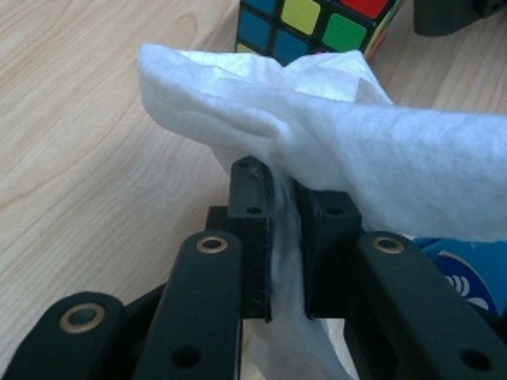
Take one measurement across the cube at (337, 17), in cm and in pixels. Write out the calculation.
Physical size ≈ 6.4 cm
Edges: (238, 17), (391, 17)
Size in pixels = 391 - 238 = 153 px
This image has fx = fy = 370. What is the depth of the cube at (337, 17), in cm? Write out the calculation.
Distance from the camera = focal length × physical size / size in pixels = 370 × 6.4 / 153 = 15.5 cm
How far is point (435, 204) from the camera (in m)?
0.08
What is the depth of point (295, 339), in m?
0.09
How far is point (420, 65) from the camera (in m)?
0.20
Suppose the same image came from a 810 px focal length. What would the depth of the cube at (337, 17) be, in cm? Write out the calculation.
Distance from the camera = focal length × physical size / size in pixels = 810 × 6.4 / 153 = 33.9 cm
